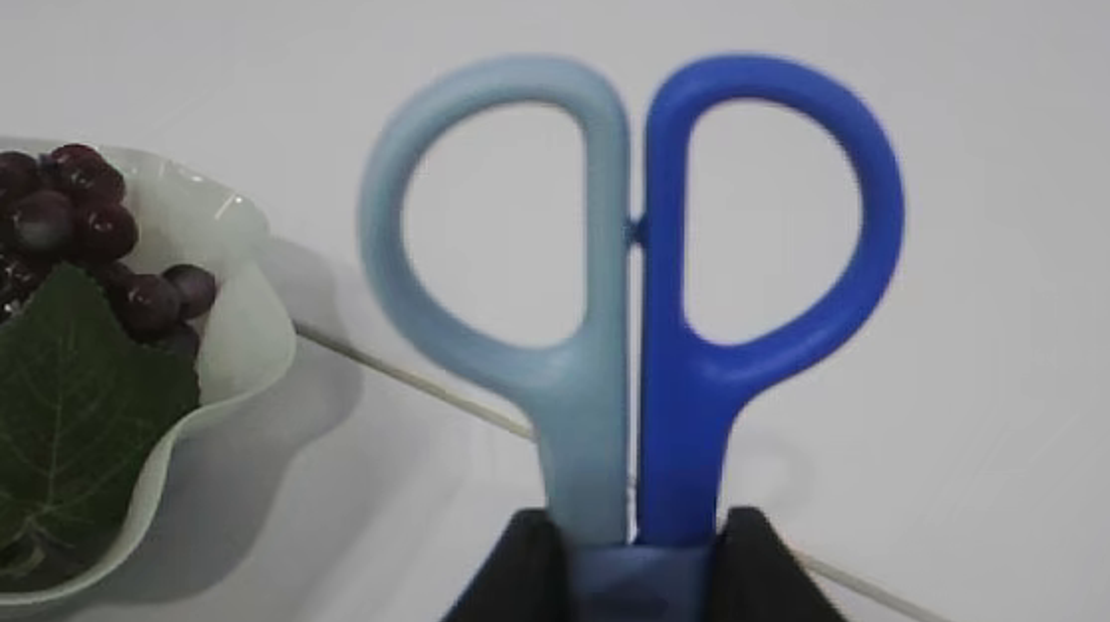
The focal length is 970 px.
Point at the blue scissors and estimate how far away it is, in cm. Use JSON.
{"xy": [567, 384], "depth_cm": 10.3}
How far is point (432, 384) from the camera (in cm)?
33.3
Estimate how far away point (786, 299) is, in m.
0.368
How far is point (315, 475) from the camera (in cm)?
30.4
